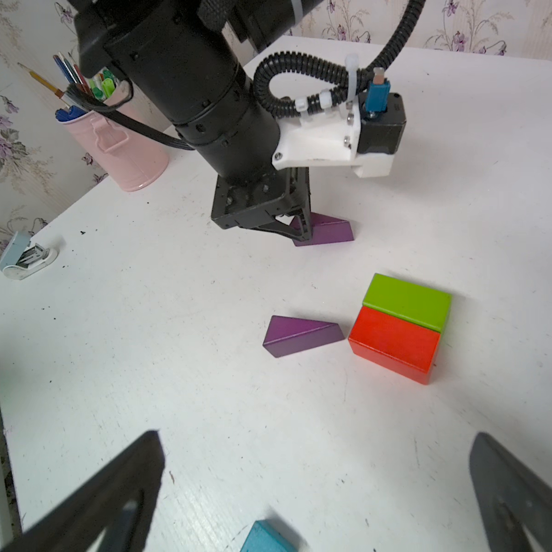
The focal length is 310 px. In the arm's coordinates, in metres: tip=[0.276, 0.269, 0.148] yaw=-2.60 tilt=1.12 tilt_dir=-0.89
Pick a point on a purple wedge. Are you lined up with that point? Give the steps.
Purple wedge: at (329, 231)
Going straight down, the gripper lands at: (367, 488)
Offset right in the image ~ -0.013 m
Offset up in the image ~ 0.205 m
Image right, in the arm's axes = (cos(yaw), sin(yaw)) = (cos(-2.60), sin(-2.60)) = (-0.857, -0.516)
Image up, in the arm's axes = (-sin(yaw), cos(yaw)) = (0.516, -0.857)
Move = offset right * image right + offset up * image up = -0.013 * (-0.857, -0.516) + 0.205 * (0.516, -0.857) = (0.117, -0.169) m
Target = tip + move = (0.276, 0.269) + (0.117, -0.169) = (0.393, 0.100) m
Length of the move = sqrt(0.117**2 + (-0.169)**2) = 0.206 m
Lined up (within 0.02 m)? 0.206 >= 0.02, so no
